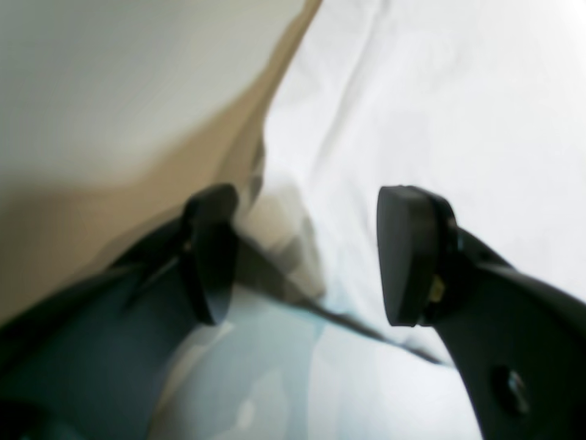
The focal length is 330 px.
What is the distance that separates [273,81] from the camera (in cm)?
12.9

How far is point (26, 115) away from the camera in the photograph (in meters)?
0.095

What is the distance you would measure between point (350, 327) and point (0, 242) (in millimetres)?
103

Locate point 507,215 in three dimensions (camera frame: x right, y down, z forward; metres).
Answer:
(0.111, -0.002, 0.165)

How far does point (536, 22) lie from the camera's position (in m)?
0.238

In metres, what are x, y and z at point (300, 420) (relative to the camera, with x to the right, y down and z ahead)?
(0.003, 0.062, 0.102)

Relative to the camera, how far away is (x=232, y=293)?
104mm

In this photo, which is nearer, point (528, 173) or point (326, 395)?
point (326, 395)

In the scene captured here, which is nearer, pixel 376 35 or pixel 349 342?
pixel 349 342

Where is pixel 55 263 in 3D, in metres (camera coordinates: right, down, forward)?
(-0.061, 0.011, 0.089)

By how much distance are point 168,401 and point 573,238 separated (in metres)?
0.221

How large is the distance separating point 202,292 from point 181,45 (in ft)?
0.285

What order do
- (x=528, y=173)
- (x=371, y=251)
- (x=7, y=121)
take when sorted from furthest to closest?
1. (x=528, y=173)
2. (x=371, y=251)
3. (x=7, y=121)

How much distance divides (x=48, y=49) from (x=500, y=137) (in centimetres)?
20.5

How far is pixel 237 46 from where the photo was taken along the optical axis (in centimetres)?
12.6

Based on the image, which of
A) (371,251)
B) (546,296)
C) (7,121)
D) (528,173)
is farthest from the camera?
(528,173)

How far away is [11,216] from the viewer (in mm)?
88

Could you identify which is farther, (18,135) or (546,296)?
(18,135)

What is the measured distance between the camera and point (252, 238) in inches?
4.38

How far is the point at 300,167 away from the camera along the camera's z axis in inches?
4.92

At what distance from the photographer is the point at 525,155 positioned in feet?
0.608

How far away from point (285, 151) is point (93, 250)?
6.9 centimetres
